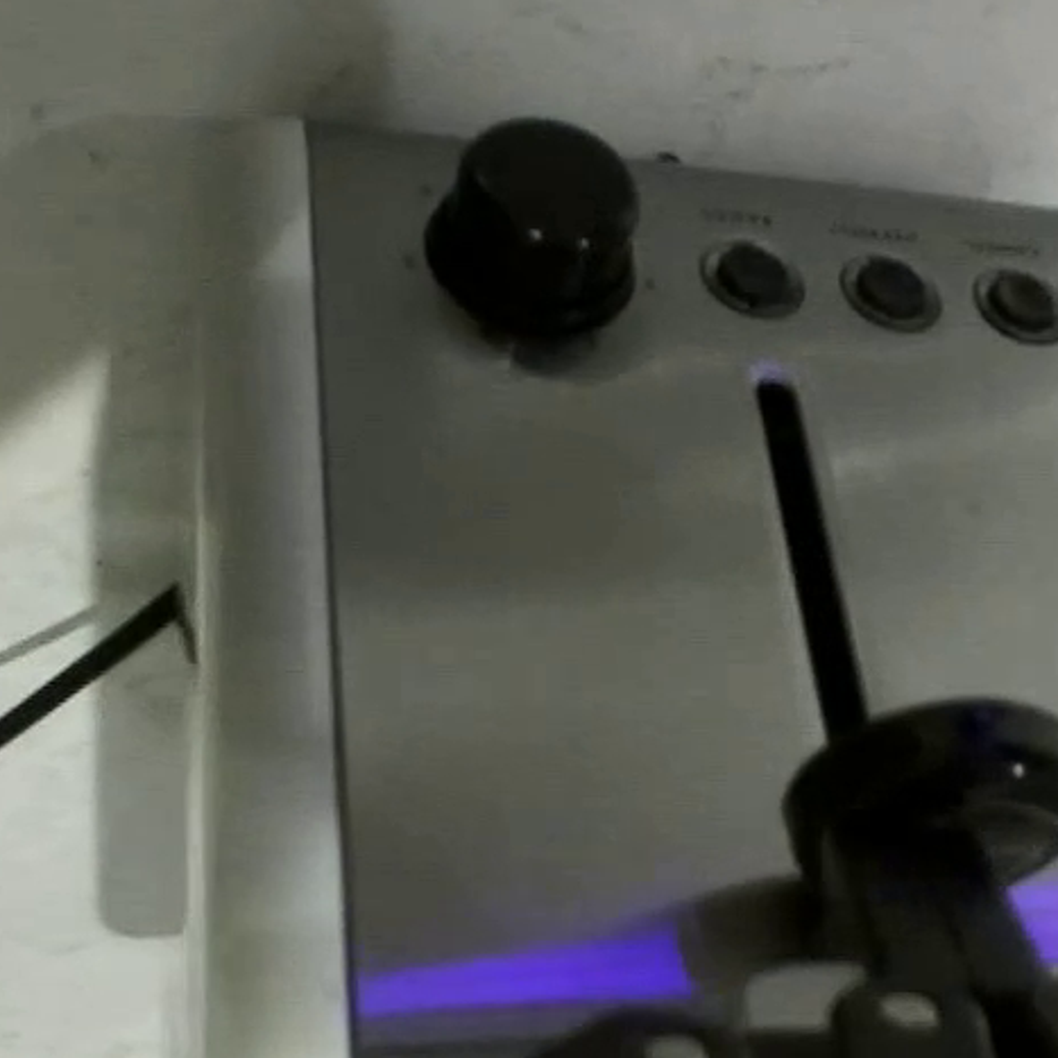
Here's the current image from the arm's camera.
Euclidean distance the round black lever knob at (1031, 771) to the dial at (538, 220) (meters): 0.104
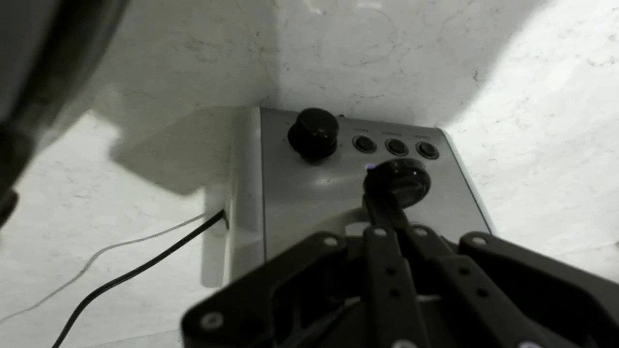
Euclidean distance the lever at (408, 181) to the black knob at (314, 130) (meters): 0.060
